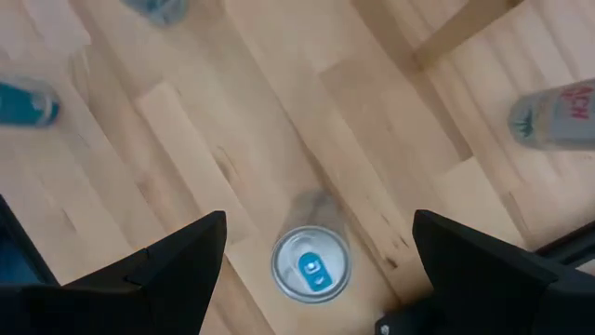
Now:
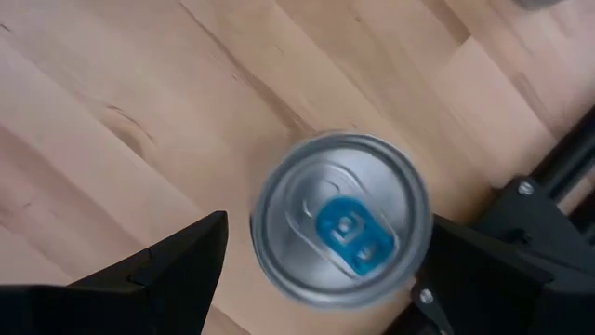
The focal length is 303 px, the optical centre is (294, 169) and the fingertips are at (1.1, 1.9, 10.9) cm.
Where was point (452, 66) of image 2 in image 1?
[452, 174]
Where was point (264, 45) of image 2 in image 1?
[321, 133]
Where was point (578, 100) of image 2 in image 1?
[562, 226]
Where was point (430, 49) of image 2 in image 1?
[438, 159]
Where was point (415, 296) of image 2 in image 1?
[377, 329]
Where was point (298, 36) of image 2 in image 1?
[346, 133]
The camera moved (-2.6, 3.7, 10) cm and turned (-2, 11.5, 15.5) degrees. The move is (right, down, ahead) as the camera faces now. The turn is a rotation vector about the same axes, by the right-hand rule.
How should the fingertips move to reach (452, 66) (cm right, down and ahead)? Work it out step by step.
Same point in image 1: (452, 174)
Lens distortion: small
Corrected for the turn = (452, 174) rotated by (2, -11.5, -15.5) degrees = (377, 132)
Disparity in x = 377 - 452 = -75 px
Pixels from centre = 377 - 294 = 83 px
Depth = (focal length × move right - pixels from centre × move ahead) / disparity = (303 × (-2.6) - 83 × 10) / (-75) = (-787.8 - 830) / (-75) = -1617.8 / (-75) = 21.6 cm
Right of the camera = (x - centre x) × depth / focal length = (452 - 294) × 21.6 / 303 = 11.3 cm
Down from the camera = (y - centre y) × depth / focal length = (66 - 169) × 21.6 / 303 = -7.3 cm
Offset = (right, down, depth) - fingertips = (11.3, -7.3, 21.6) - (1.1, 1.9, 10.9) = (10.2, -9.2, 10.7) cm
If I closed now, would that point be between the fingertips? no
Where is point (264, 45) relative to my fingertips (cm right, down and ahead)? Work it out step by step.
Same point in image 1: (321, 133)
Lens distortion: small
Corrected for the turn = (321, 133) rotated by (2, -11.5, -15.5) degrees = (248, 124)
Disparity in y = 124 - 45 = 79 px
Pixels from centre = 124 - 169 = -45 px
Depth = (focal length × move down - pixels from centre × move ahead) / disparity = (303 × 3.7 - (-45) × 10) / 79 = (1121.1 - (-450)) / 79 = 1571.1 / 79 = 19.9 cm
Right of the camera = (x - centre x) × depth / focal length = (264 - 294) × 19.9 / 303 = -2.0 cm
Down from the camera = (y - centre y) × depth / focal length = (45 - 169) × 19.9 / 303 = -8.1 cm
Offset = (right, down, depth) - fingertips = (-2.0, -8.1, 19.9) - (1.1, 1.9, 10.9) = (-3.1, -10.0, 9.0) cm
If I closed now, would that point be between the fingertips? no
